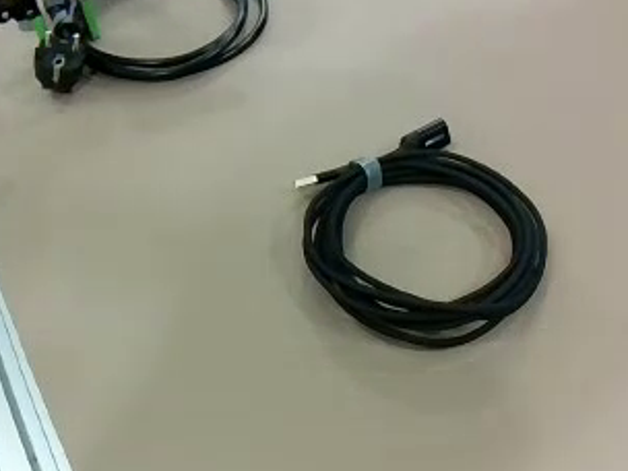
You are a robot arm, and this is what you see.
I want the one farther from the camera, point (19, 85) or point (327, 428). -> point (19, 85)
In this picture, how far from the camera is point (174, 145)? (Unit: centimeters) Number only. -> 48.2
What's the depth to point (503, 410)? (Unit: centimeters) Number only. -> 36.5
Compute the norm of the vector from point (503, 410) to point (552, 112). (Unit: centimeters) Number only. -> 22.9
Is point (552, 112) more than 40 centimeters from where the picture was taken? -> yes
how far point (356, 75) from point (327, 428)
(Unit: centimeters) Number only. -> 26.3
Please report the distance between the lens and point (253, 178). (Unit: centimeters) Number only. -> 46.2
